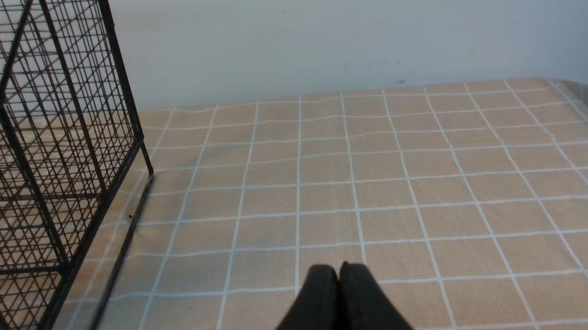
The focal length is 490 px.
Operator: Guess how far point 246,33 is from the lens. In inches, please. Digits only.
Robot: 22.0
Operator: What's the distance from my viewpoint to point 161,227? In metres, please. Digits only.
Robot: 0.409
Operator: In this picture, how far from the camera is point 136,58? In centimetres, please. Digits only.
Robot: 57.3
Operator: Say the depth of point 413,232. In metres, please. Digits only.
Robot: 0.378
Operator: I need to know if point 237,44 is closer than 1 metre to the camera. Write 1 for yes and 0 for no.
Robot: 1
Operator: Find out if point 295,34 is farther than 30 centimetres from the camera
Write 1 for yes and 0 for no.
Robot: 1
